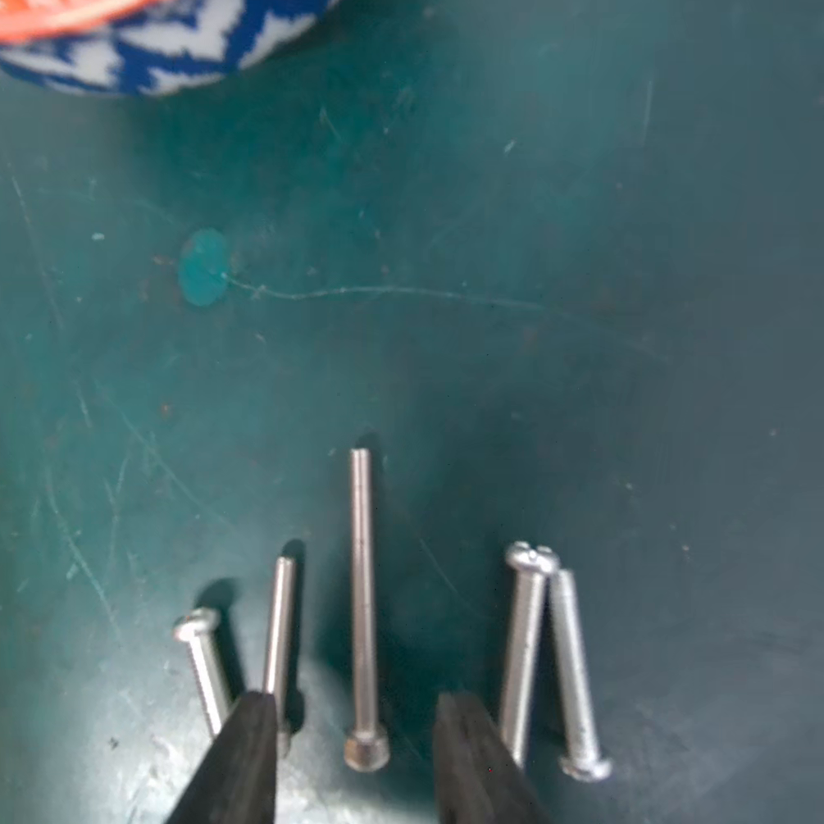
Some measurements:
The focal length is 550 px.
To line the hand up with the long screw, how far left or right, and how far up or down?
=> 0.1 in to the right / 0.3 in up.
